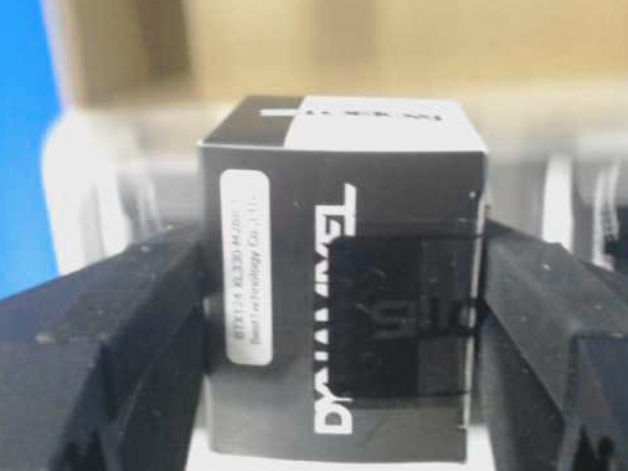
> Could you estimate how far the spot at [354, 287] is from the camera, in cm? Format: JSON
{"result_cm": 13.6}
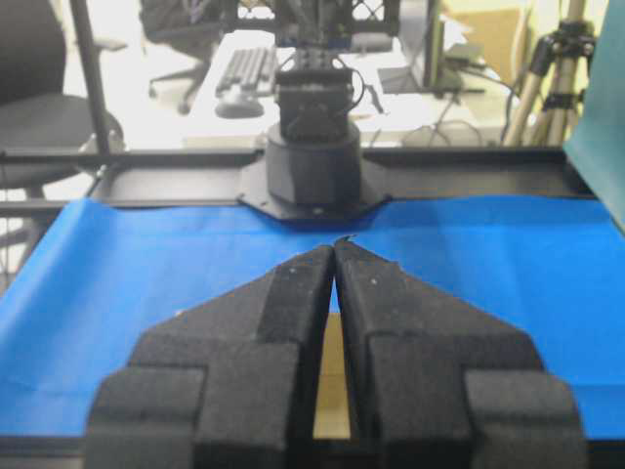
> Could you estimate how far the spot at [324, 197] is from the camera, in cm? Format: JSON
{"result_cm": 74.7}
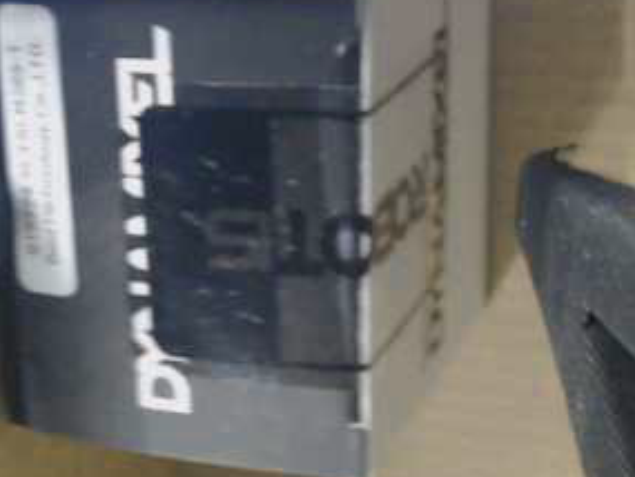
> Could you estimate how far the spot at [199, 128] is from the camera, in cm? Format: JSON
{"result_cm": 15.5}
